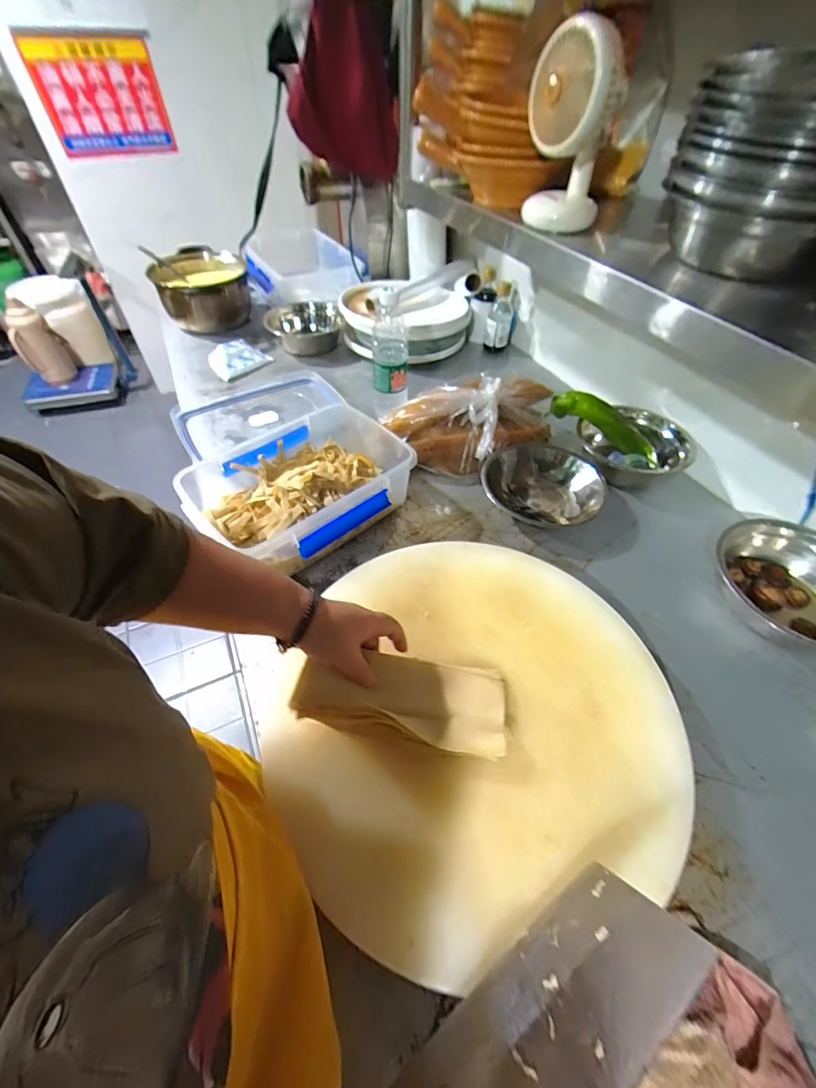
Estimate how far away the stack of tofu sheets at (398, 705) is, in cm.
40.4
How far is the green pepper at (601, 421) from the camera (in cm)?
73.3
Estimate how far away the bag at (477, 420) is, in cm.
71.9
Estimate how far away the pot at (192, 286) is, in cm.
104.8
